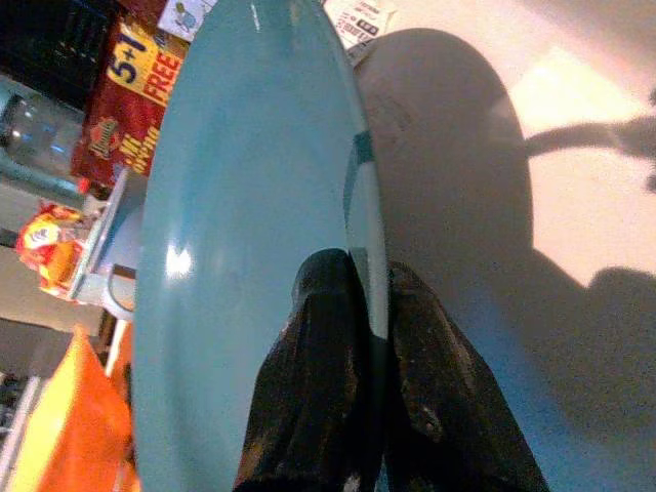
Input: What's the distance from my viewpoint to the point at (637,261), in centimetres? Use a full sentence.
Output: The point at (637,261) sits 8.9 centimetres from the camera.
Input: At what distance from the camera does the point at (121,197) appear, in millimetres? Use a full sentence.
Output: From the lens, the point at (121,197) is about 254 millimetres away.
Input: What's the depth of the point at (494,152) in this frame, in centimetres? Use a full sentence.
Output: The point at (494,152) has a depth from the camera of 12.2 centimetres.
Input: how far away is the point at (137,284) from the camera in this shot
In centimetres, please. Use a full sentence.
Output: The estimated depth of the point at (137,284) from the camera is 24.7 centimetres.
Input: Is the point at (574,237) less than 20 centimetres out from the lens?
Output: Yes
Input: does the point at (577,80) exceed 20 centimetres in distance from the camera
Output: No
